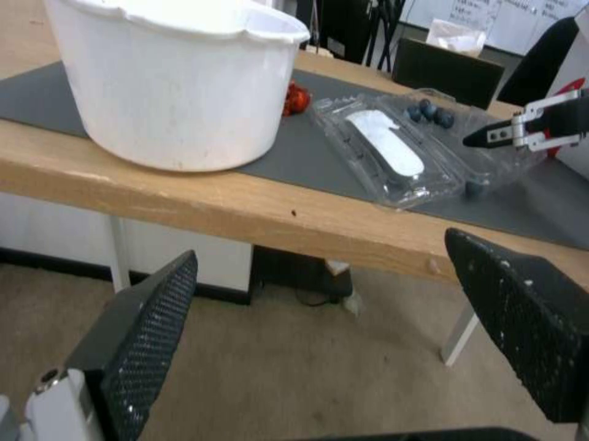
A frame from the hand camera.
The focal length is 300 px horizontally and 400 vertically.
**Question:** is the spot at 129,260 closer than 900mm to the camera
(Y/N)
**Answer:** N

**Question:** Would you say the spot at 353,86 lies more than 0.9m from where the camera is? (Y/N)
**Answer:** N

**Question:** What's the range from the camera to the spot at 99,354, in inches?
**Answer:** 2.8

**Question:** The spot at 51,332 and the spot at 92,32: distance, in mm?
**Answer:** 1141

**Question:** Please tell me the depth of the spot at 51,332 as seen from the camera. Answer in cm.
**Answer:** 100.6

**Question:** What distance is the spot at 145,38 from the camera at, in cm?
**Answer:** 18.4

